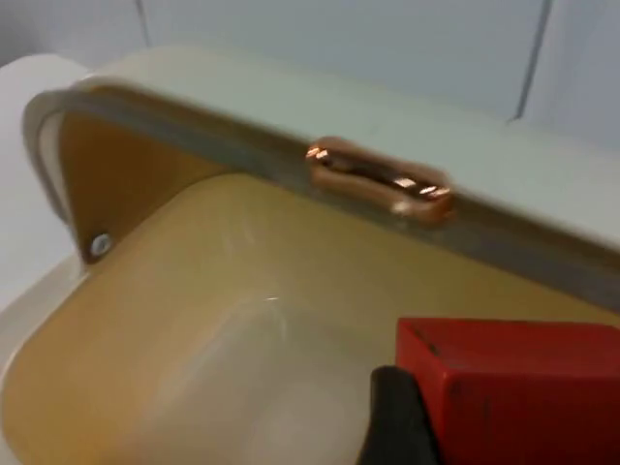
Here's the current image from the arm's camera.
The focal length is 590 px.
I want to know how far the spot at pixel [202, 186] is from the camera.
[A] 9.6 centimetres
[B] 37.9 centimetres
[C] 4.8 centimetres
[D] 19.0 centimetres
B
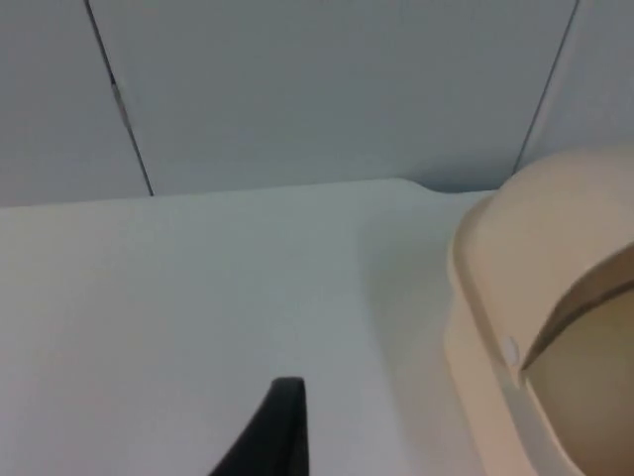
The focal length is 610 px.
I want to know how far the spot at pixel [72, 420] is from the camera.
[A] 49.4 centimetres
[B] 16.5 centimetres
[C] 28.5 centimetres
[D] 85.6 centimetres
A
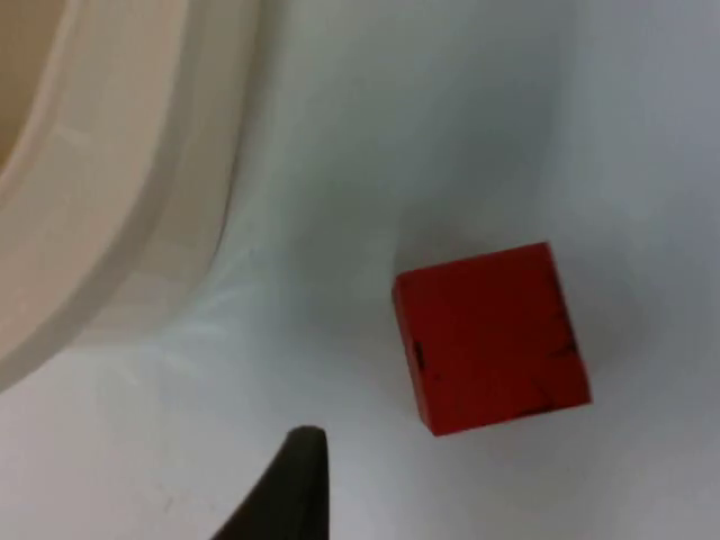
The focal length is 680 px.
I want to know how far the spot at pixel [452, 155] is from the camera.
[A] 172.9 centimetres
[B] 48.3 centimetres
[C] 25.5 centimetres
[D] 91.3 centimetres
C
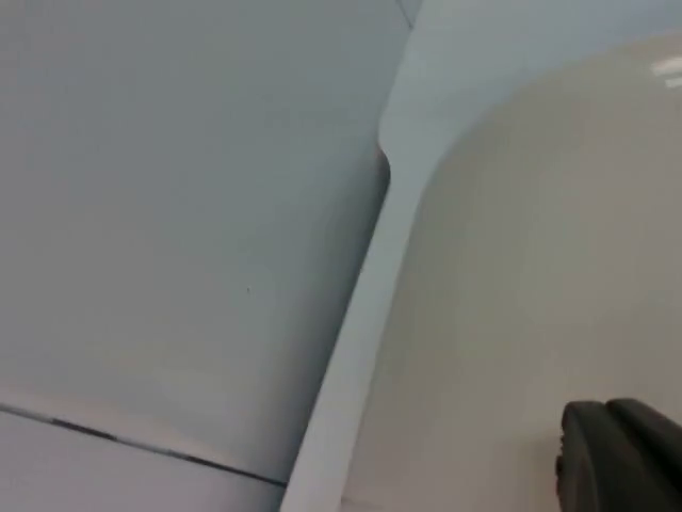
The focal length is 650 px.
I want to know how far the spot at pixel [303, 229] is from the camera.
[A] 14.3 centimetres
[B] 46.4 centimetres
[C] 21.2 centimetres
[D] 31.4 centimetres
B
